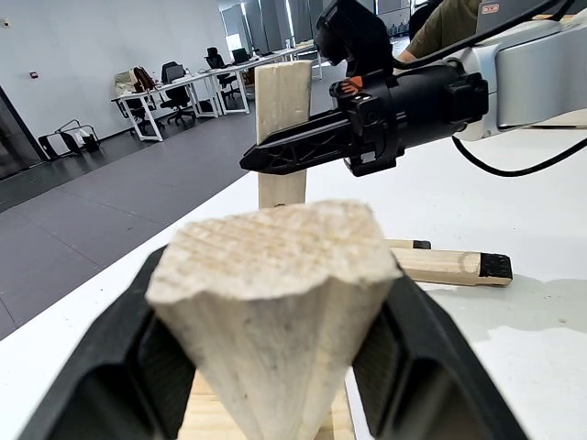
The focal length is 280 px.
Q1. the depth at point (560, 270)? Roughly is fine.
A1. 29 cm.

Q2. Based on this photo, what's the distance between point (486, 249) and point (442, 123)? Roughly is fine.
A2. 21 cm.

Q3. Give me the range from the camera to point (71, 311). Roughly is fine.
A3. 39 cm.

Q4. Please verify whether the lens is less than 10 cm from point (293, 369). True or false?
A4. True.

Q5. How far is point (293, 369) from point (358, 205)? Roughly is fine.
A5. 4 cm.

